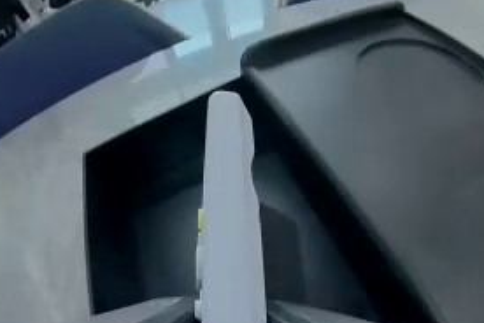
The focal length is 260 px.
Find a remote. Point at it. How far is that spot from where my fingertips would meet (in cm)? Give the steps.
Where the fingertips would meet: at (212, 300), depth: about 10.7 cm
Remote: at (232, 243), depth: about 9.6 cm
Forward = object depth - fingertip depth = 9.6 - 10.7 = -1.1 cm
Right of the fingertips: about 0.8 cm
Down from the fingertips: about -2.8 cm
Distance = sqrt(forward^2 + right^2 + down^2) = sqrt((-1.1)^2 + 0.8^2 + (-2.8)^2) = 3.1 cm
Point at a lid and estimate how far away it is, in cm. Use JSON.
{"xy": [470, 190], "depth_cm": 9.5}
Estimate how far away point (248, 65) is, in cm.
16.8
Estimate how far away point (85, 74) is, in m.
0.398
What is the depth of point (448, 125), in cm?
11.6
